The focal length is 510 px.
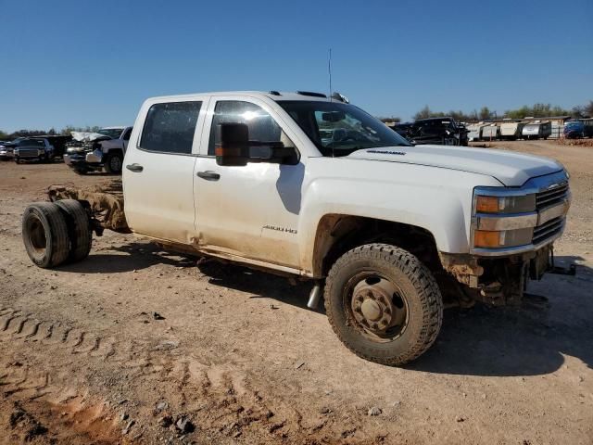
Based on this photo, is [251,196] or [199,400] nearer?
[199,400]

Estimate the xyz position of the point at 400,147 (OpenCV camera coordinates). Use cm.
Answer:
(92, -66, 451)

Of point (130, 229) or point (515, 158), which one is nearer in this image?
point (515, 158)

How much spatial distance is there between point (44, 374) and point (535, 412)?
3.28 metres

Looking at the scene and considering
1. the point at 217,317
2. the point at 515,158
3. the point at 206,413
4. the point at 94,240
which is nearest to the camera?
the point at 206,413

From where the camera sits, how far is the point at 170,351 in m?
3.97

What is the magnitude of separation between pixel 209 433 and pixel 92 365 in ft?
4.21

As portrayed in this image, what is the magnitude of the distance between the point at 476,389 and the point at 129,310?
3164mm

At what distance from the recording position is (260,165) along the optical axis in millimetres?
4348

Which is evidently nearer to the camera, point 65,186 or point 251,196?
point 251,196

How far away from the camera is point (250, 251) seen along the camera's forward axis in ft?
14.9

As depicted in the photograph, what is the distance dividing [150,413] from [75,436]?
1.39 feet

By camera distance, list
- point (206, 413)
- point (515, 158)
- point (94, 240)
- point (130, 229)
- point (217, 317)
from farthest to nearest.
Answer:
1. point (94, 240)
2. point (130, 229)
3. point (217, 317)
4. point (515, 158)
5. point (206, 413)

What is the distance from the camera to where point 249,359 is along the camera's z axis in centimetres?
385

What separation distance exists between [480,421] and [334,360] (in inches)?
45.1

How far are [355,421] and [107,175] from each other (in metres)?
20.0

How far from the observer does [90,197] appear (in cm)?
647

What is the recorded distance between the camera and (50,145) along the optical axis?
3100 centimetres

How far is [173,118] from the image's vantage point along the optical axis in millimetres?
5227

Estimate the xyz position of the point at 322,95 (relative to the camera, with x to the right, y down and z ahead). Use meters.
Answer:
(0.28, -1.33, 5.39)

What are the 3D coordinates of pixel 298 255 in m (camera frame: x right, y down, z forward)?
(0.02, 0.27, 4.16)

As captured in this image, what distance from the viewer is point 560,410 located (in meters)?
3.16

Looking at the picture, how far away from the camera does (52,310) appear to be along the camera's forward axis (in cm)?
485
